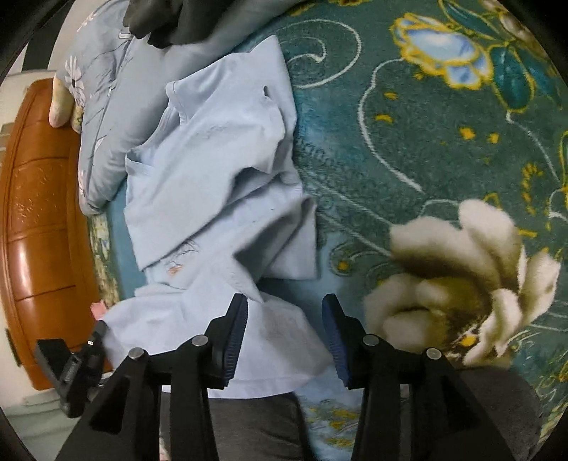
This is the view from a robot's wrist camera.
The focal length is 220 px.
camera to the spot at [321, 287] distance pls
The spot at [321, 287] appears at a camera distance of 0.153 meters.
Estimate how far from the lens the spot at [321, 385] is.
The spot at [321, 385] appears at a camera distance of 0.171 meters.
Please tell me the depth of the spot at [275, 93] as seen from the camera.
In this image, the depth of the spot at [275, 93] is roughly 0.134 meters.
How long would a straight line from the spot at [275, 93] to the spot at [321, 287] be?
Going straight from the spot at [275, 93] to the spot at [321, 287] covers 0.146 meters.
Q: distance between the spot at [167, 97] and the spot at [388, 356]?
Measured point to point, the spot at [167, 97] and the spot at [388, 356] are 0.317 meters apart.
